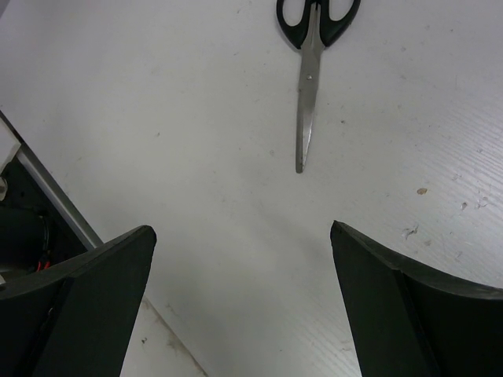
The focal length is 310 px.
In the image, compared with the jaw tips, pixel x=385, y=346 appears lower.
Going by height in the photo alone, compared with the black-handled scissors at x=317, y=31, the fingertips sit lower.
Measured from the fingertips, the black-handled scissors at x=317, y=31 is 172 mm away.
